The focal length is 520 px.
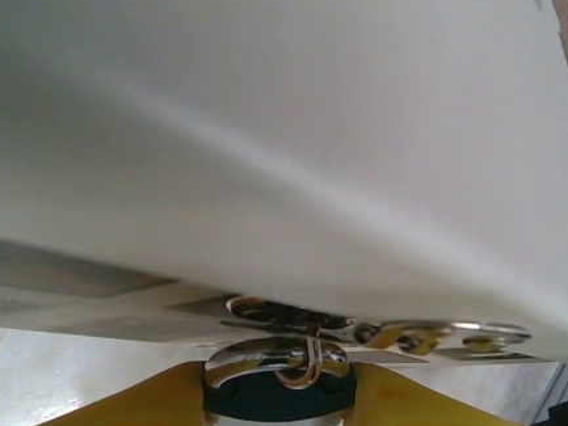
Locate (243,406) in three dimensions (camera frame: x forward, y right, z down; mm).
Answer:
(82, -6, 31)

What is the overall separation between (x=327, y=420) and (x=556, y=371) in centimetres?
55.0

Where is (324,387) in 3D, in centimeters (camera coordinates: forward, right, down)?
(8.6, 0.7, 2.9)

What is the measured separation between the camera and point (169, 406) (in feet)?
0.24

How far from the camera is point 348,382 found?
0.273 feet

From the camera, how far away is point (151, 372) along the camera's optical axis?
0.16 m

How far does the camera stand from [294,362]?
0.08m

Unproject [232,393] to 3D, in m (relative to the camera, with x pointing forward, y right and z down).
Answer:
(0.084, -0.008, 0.029)

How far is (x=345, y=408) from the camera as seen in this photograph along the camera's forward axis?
7.9 cm

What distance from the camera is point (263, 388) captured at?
0.276 ft

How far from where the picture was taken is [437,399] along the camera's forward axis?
0.255 ft

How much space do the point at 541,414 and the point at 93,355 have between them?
19.29 inches

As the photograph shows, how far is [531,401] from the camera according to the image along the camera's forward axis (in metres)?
0.48

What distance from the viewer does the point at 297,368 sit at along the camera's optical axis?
0.279 ft

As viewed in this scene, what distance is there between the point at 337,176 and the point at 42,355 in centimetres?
11.6

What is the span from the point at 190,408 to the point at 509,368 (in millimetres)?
422
